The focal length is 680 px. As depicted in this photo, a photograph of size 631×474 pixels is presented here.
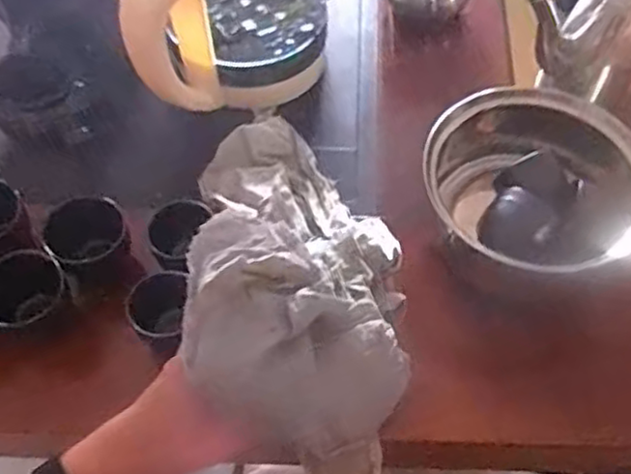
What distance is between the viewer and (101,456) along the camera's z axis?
440mm

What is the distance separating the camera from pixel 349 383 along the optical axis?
1.398 ft

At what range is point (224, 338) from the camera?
1.354ft

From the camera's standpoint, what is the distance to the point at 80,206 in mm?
545

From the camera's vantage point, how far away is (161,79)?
624mm

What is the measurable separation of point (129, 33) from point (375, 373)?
338mm

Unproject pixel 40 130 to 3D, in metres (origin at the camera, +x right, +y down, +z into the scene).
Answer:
(-0.239, -0.087, 0.643)

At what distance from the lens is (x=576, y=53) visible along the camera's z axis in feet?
1.961

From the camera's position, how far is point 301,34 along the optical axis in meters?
0.657

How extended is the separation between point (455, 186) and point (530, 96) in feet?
0.296

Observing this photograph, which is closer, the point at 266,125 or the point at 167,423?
the point at 167,423

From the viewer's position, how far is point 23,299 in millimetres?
518

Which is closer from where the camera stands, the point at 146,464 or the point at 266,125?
the point at 146,464

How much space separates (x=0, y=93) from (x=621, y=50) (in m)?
0.531

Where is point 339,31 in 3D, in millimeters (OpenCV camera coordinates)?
(29, -207, 750)

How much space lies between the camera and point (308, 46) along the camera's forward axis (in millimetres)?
649

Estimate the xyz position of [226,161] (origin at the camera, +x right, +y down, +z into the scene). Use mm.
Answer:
(-75, -62, 624)

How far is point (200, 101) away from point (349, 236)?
24.8 centimetres

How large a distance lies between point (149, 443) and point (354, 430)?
0.132 meters

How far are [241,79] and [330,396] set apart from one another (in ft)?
1.110
